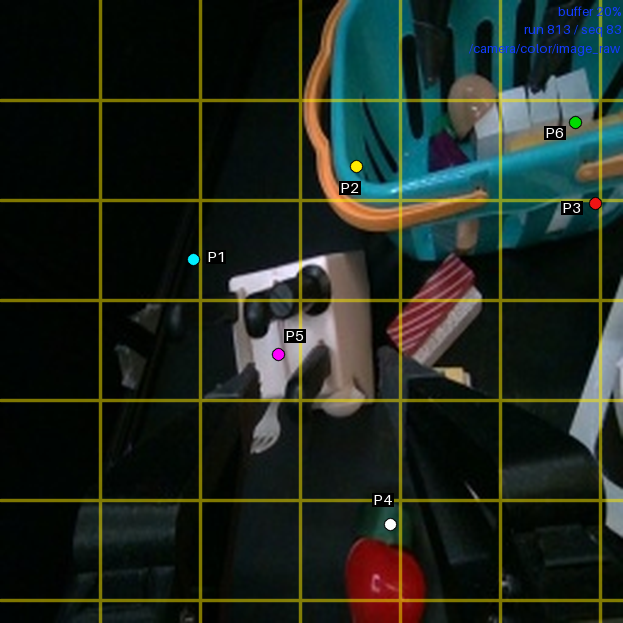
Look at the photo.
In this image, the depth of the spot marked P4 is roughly 266 millimetres.
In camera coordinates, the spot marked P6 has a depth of 313 millimetres.
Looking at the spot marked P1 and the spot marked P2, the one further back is the spot marked P1.
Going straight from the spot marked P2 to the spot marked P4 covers 198 millimetres.
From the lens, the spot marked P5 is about 252 millimetres away.
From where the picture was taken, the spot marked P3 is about 258 millimetres away.
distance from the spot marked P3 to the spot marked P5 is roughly 230 millimetres
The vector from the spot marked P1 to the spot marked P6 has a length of 400 millimetres.
